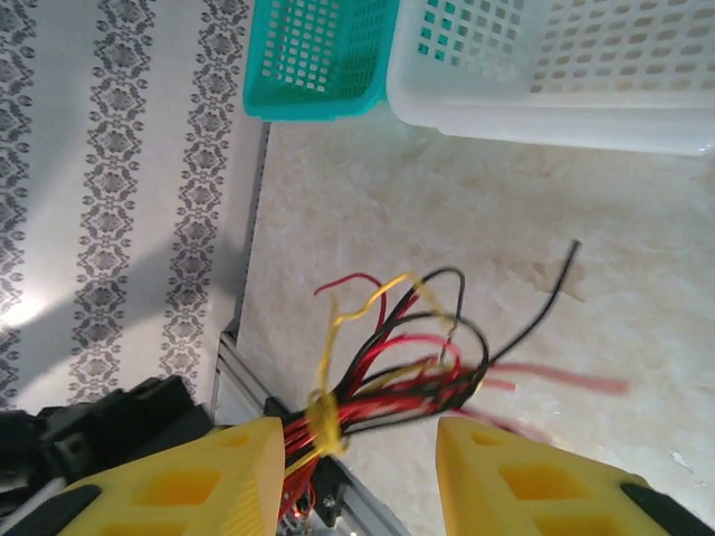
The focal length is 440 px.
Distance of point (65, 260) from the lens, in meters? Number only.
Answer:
0.640
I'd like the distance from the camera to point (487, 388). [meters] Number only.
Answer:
0.358
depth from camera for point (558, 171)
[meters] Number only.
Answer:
0.316
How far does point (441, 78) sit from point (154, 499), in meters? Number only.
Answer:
0.311
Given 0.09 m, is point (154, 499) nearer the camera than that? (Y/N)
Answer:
Y
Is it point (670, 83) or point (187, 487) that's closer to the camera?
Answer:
point (187, 487)
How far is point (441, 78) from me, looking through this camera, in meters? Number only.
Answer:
0.309
